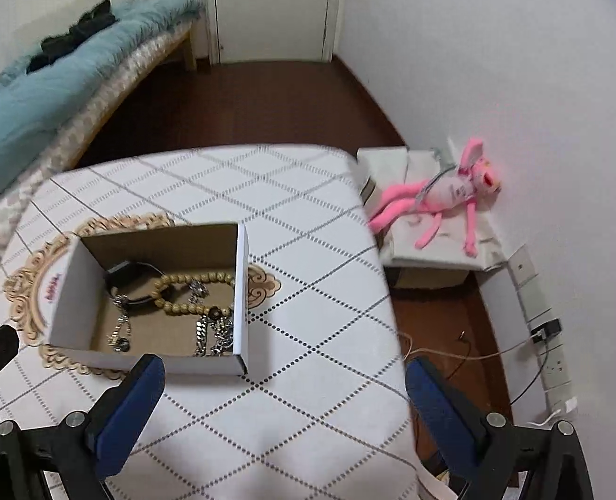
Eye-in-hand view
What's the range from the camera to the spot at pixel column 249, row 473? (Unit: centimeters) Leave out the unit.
18.7
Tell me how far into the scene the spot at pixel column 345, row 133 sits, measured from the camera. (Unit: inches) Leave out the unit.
50.9
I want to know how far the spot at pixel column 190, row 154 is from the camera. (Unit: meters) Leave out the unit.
0.413
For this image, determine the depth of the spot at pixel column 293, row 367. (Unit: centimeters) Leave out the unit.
24.9
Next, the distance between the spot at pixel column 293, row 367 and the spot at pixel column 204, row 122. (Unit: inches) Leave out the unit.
53.0
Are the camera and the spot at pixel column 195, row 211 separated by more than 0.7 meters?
no
